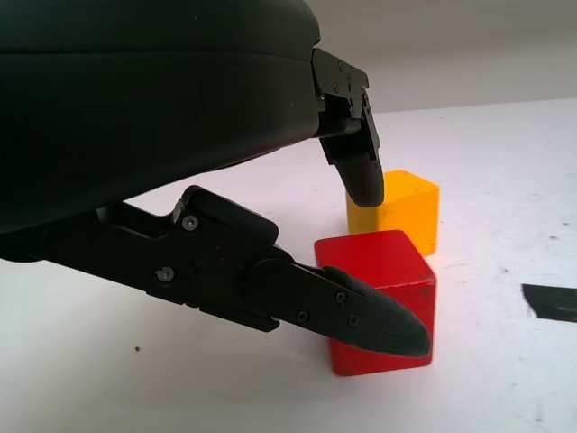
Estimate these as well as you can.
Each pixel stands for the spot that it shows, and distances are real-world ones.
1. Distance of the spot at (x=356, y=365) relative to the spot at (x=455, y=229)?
15.1 cm
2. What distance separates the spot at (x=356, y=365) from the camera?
16.4 cm
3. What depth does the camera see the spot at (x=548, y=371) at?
15.4 cm
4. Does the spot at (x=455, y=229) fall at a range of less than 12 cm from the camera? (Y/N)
N
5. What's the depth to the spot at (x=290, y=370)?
17.3 cm
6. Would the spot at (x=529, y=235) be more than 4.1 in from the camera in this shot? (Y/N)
Y
